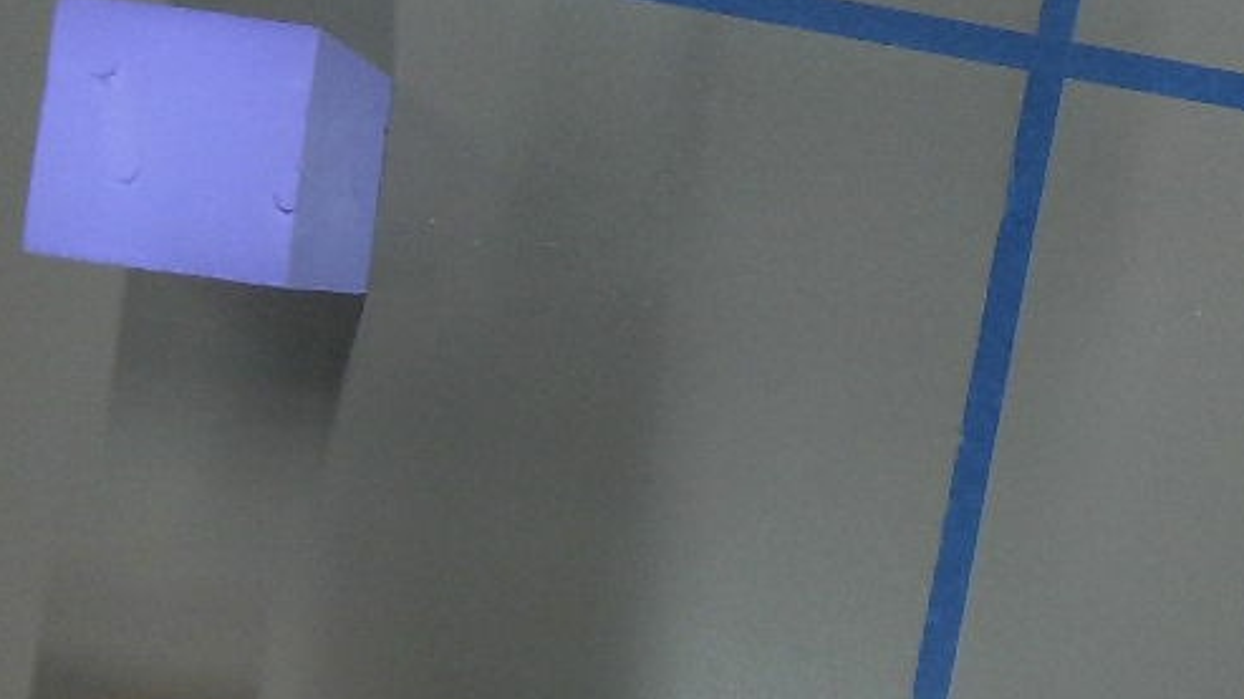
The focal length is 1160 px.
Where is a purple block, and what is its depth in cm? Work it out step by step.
Position in the image: (208, 142)
Endpoints: (41, 122), (379, 167)
Apparent size = √((379 − 41)² + (167 − 122)²) = 341 px
Real size ≈ 8.0 cm
Distance from the camera = focal length × real size ÷ apparent size = 1160 × 8.0 ÷ 341 = 27.2 cm
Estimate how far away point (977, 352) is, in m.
0.325
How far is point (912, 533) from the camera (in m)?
0.325
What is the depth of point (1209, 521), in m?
0.325
